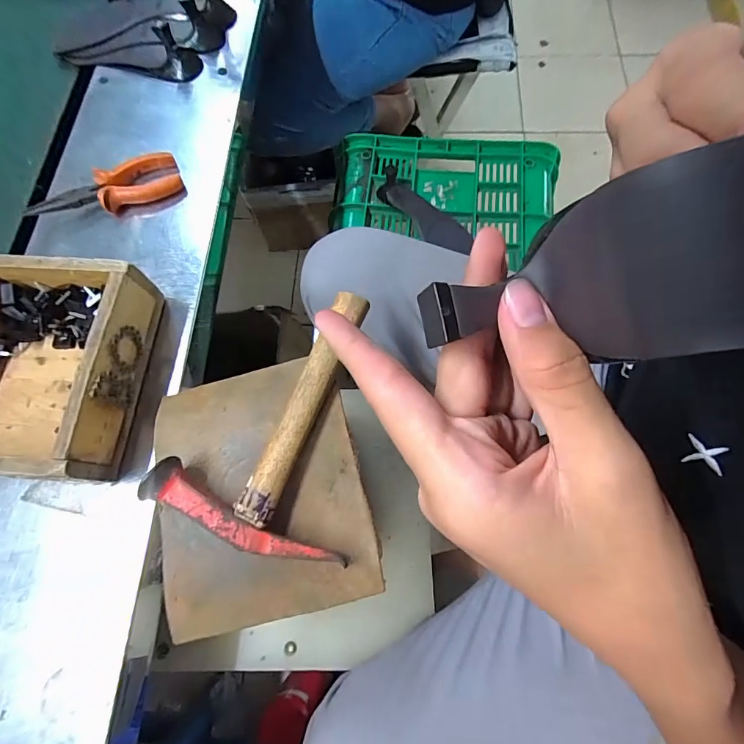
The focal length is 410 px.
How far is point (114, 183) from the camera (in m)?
0.428
